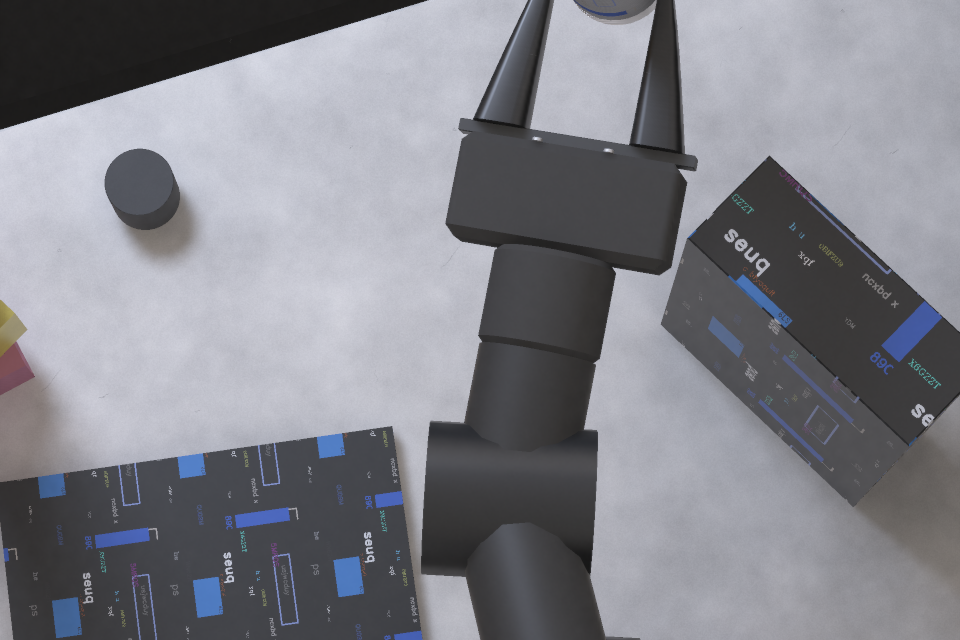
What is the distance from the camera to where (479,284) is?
161.3 centimetres

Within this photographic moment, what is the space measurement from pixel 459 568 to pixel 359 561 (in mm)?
283

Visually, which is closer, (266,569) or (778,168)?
(778,168)

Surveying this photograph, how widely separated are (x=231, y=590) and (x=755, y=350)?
0.324 metres

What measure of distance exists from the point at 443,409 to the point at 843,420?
258mm

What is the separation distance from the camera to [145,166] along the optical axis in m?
1.591

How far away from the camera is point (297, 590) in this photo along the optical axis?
1.563 metres

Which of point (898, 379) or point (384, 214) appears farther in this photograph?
point (384, 214)

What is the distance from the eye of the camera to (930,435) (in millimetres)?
1595

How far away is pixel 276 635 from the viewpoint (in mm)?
1558

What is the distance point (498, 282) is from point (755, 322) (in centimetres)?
18.4

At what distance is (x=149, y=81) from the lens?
94.51 inches

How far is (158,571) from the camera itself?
1565 mm

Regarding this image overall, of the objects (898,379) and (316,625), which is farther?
(316,625)

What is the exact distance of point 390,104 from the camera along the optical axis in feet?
5.364

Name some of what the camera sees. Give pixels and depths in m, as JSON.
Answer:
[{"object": "cylinder", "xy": [142, 189], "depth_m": 1.589}]

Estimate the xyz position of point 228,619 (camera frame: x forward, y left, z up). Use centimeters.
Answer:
(156.0, 13.9, -16.5)

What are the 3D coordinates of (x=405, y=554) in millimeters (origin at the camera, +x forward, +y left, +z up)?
(1567, 41, -130)
